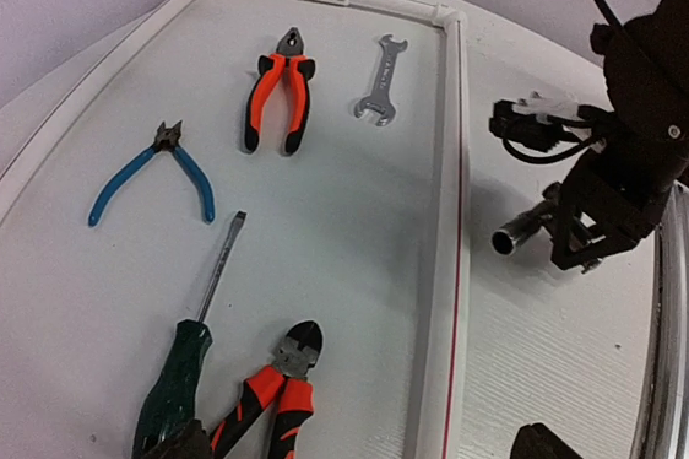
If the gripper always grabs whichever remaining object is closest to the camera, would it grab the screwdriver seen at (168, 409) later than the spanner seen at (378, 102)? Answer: no
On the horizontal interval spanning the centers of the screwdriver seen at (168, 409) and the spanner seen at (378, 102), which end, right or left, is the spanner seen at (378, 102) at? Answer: right
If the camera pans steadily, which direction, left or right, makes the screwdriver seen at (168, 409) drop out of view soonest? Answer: right
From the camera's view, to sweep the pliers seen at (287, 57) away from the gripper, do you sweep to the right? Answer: no
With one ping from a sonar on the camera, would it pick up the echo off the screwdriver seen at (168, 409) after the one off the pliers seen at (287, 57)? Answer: no
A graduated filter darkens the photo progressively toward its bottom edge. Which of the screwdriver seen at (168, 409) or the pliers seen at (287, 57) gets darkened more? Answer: the screwdriver
